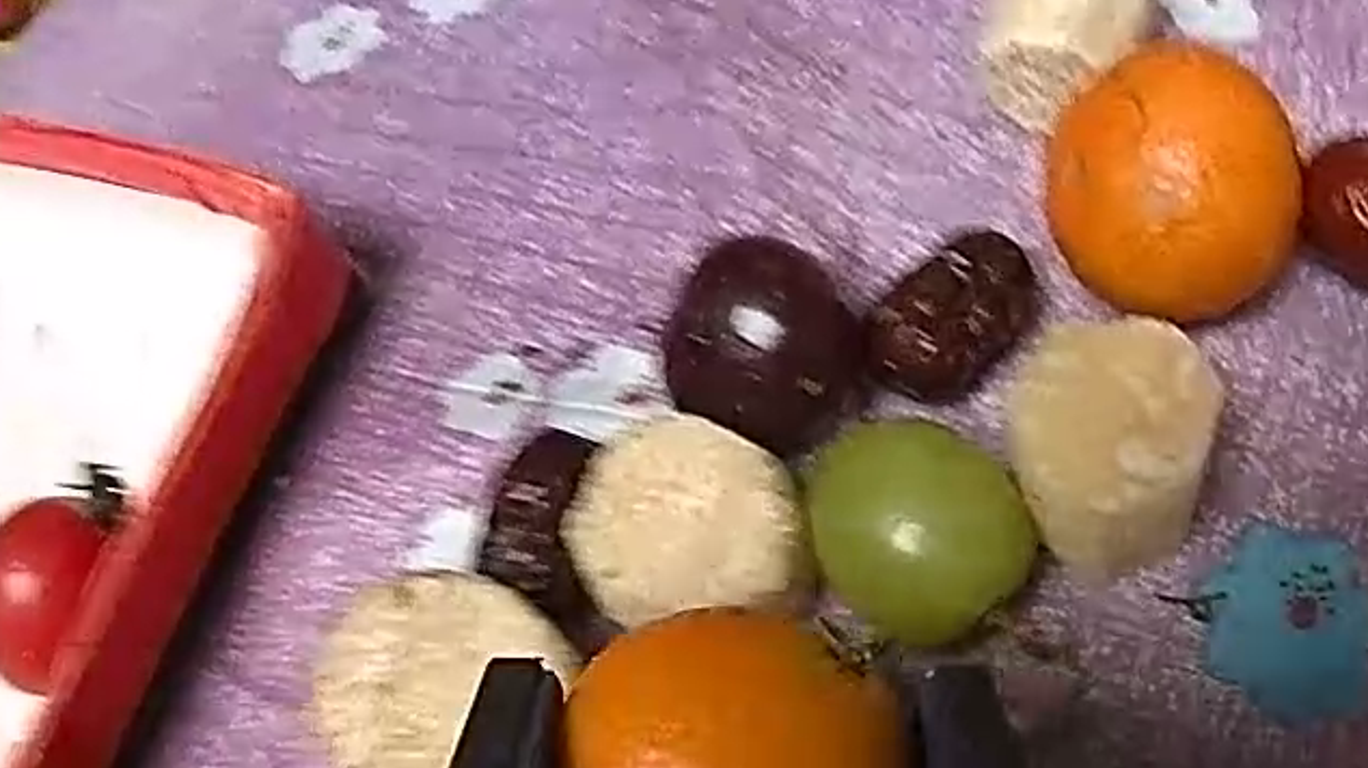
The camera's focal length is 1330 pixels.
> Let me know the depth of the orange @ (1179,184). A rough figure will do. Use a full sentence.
The range from the camera to the orange @ (1179,184) is 6 inches.
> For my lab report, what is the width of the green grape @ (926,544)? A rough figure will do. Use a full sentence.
A grasp on the green grape @ (926,544) requires a jaw opening of about 1 inch.
